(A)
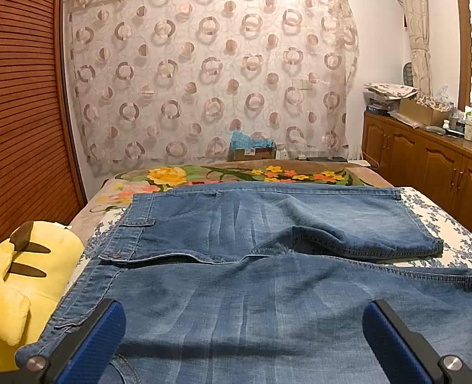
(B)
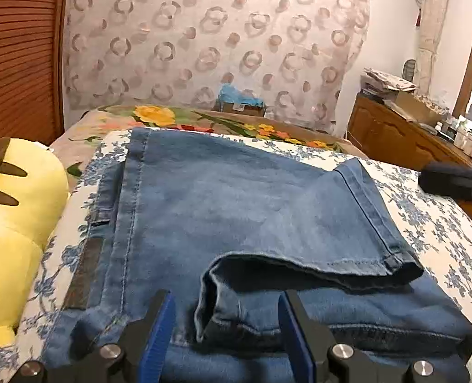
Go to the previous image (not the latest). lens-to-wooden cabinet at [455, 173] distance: 4.2 feet
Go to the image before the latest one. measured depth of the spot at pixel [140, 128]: 6.9 feet
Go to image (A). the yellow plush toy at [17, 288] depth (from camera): 1.4 feet
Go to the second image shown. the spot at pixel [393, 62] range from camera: 6.8 feet
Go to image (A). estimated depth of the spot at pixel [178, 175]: 4.7 feet
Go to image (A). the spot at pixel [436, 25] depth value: 5.0 feet
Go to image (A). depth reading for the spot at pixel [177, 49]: 6.3 feet
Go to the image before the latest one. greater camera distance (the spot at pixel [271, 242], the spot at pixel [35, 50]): The spot at pixel [35, 50]
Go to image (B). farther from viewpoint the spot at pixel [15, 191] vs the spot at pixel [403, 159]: The spot at pixel [403, 159]
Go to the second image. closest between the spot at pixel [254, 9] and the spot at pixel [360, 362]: The spot at pixel [360, 362]
